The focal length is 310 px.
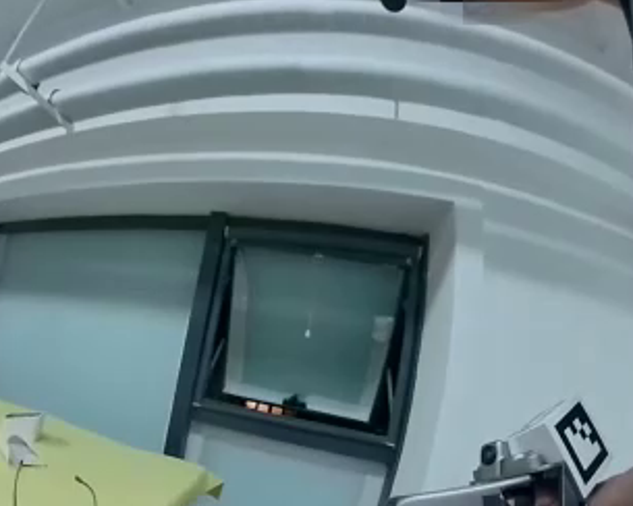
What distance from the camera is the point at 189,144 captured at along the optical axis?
1.350 metres

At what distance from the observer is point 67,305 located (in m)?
1.367

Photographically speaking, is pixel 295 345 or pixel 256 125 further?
pixel 295 345

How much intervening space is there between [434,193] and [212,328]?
1.044 meters

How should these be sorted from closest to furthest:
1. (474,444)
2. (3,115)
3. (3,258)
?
(474,444) < (3,115) < (3,258)

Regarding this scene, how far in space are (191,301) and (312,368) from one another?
680mm

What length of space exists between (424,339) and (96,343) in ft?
5.095

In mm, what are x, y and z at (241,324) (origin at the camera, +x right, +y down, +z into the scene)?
(-365, 352, 1538)

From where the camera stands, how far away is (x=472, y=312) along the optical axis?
107.9 centimetres

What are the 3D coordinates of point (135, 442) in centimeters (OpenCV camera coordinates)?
(-81.4, 87.4, 110.8)

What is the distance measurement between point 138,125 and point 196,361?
107.0cm

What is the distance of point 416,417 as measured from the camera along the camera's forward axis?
3.623 feet

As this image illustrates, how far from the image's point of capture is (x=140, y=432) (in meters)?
1.130

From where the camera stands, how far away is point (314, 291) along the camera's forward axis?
159.1 cm

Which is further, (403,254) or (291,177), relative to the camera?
(403,254)

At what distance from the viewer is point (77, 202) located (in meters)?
1.370

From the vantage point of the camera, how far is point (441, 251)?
1304 millimetres

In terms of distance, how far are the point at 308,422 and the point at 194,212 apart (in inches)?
44.43

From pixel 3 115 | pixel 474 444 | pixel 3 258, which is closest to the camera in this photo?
pixel 474 444

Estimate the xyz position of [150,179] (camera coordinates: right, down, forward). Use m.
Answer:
(-0.676, -0.355, 1.261)

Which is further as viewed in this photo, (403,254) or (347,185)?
(403,254)

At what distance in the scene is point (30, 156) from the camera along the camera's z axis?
1276mm

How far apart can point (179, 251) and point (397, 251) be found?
1027 mm
